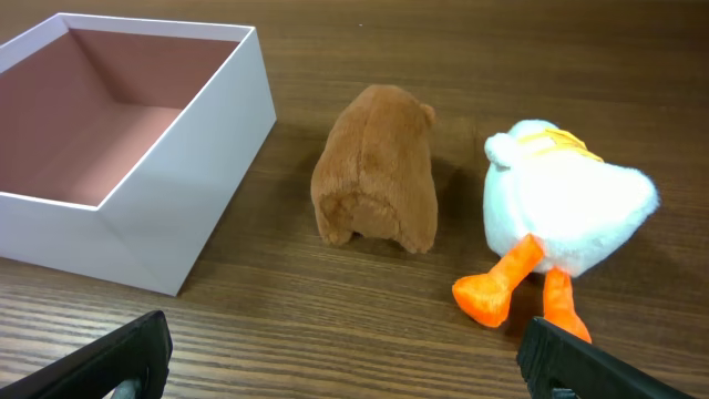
[request] The plush duck seen at (569, 203) within 10cm of the fingers' ends? True or false?
[reply] false
[request] From the tips of the fingers, how far forward along the approach axis is the brown plush? Reply in plain English.
[reply] 11.6cm or so.
[request] Is the arm lined up on the brown plush, give or take 4cm? True or false?
[reply] true
